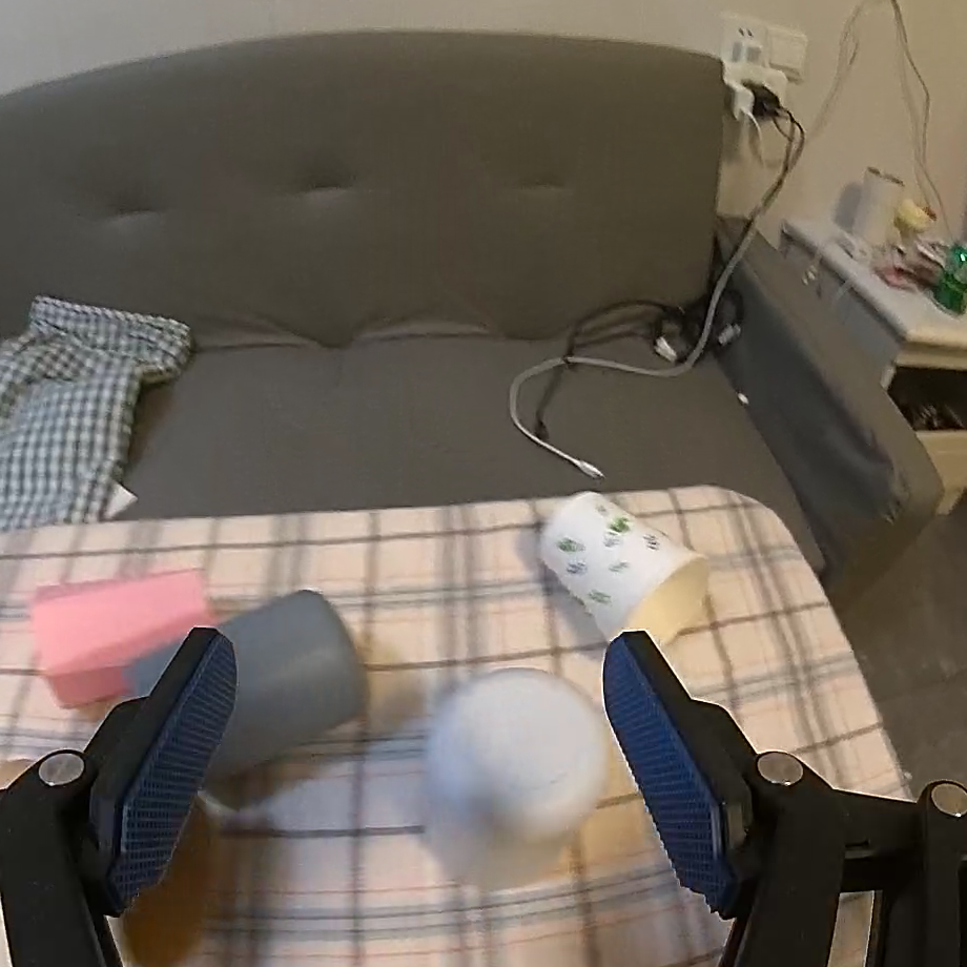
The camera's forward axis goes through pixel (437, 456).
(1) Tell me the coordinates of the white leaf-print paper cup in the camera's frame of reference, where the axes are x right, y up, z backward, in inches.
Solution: (4.1, -1.9, -12.2)
